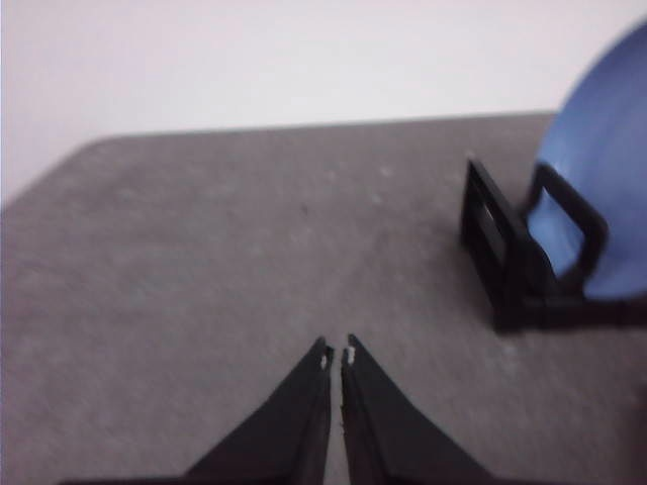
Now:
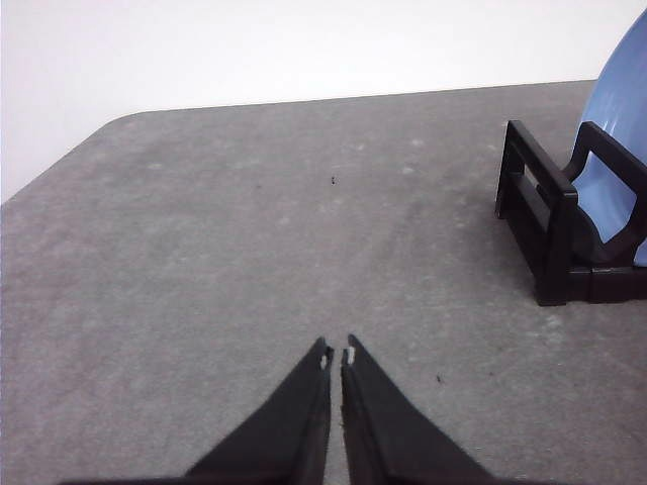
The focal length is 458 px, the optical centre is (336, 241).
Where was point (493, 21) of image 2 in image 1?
[458, 56]
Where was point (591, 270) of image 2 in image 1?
[545, 302]
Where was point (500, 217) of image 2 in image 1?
[462, 248]
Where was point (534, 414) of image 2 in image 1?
[489, 442]
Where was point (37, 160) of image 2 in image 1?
[6, 183]
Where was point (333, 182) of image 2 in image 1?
[304, 211]
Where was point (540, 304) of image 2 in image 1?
[497, 333]
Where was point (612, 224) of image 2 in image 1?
[564, 257]
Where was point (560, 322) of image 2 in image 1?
[515, 351]
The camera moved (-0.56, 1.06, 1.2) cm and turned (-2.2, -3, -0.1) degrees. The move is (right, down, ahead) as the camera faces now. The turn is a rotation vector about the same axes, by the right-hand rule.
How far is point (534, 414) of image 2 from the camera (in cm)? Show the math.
In image 1: (489, 442)
Lens distortion: small
Without the rotation = (489, 442) rotated by (2.2, 3, 0.1) degrees = (513, 425)
Parallax in x = 513 - 534 = -21 px
Pixels from centre = 513 - 336 = 177 px
Depth = (focal length * move right - pixels from centre * move ahead) / parallax = (458 * (-0.56) - 177 * 1.2) / (-21) = (-256.48 - 212.4) / (-21) = -468.88 / (-21) = 22.3 cm
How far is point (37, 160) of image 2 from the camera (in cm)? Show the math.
In image 1: (6, 183)
Lens distortion: small
Without the rotation = (6, 183) rotated by (2.2, 3, 0.1) degrees = (40, 167)
Parallax in y = 167 - 160 = 7 px, too small to triangulate
Depth by eye: about 76.6 cm
